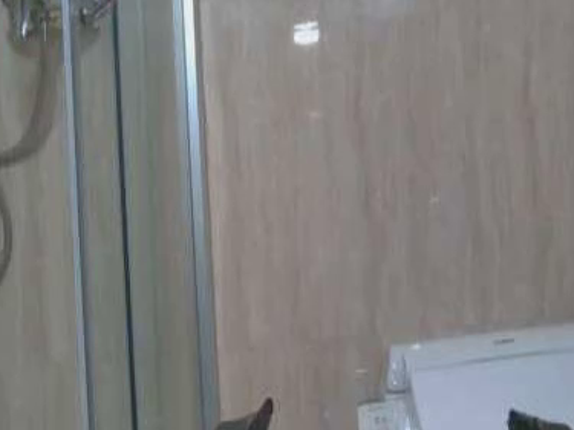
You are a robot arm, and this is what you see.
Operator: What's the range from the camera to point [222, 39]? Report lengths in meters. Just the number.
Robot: 1.28
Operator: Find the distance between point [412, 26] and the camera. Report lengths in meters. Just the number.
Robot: 1.24
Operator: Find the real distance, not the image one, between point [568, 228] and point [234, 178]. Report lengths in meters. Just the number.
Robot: 0.82
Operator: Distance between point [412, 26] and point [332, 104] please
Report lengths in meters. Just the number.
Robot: 0.25
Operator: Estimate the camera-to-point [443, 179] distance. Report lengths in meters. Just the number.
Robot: 1.18
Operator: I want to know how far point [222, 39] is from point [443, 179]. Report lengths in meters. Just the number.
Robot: 0.59
